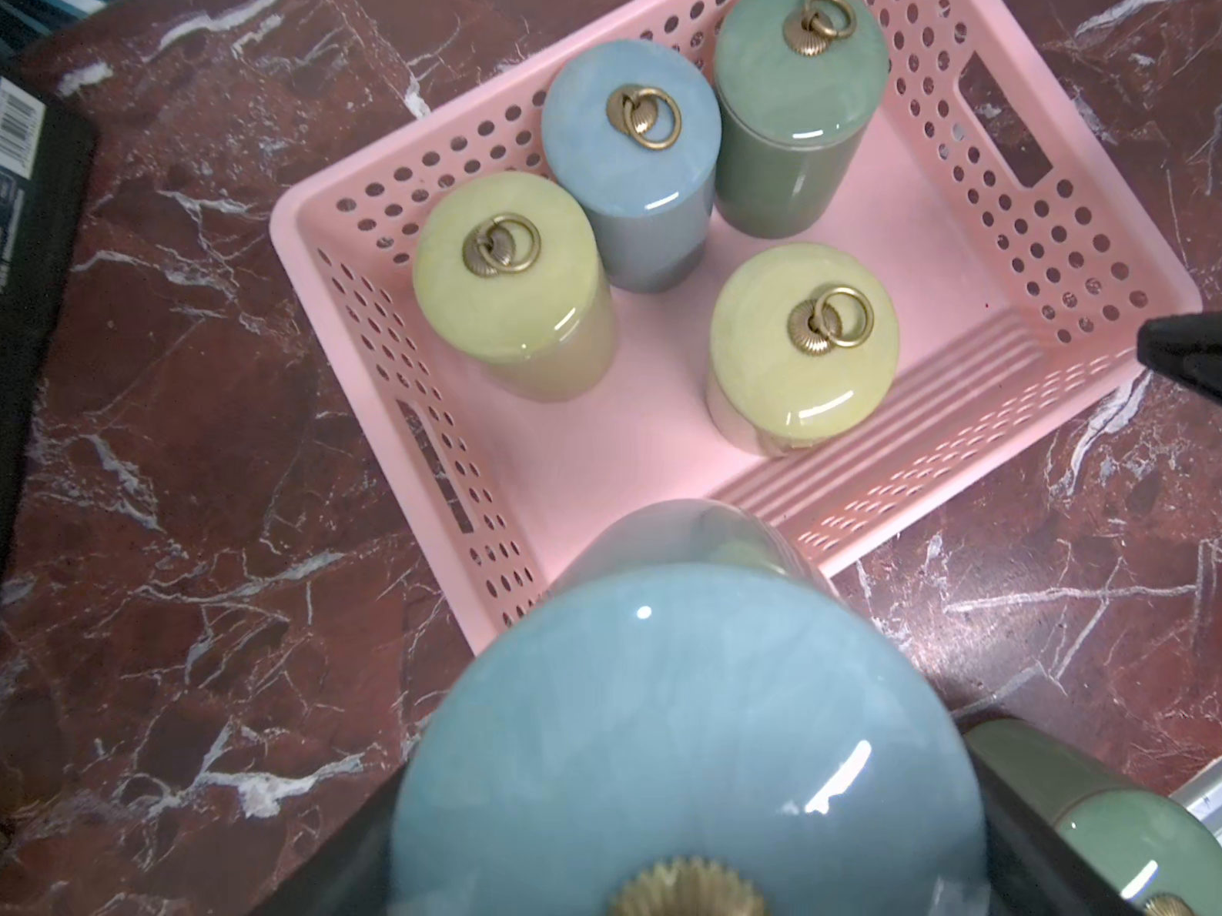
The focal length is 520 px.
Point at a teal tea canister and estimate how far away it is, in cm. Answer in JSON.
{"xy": [800, 48], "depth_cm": 22.4}
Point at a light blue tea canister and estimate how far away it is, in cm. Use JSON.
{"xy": [692, 740], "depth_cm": 6.1}
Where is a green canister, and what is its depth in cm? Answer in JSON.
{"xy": [1144, 844], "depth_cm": 19.4}
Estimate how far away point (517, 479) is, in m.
0.29
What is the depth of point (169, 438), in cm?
29.9
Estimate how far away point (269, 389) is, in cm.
30.2
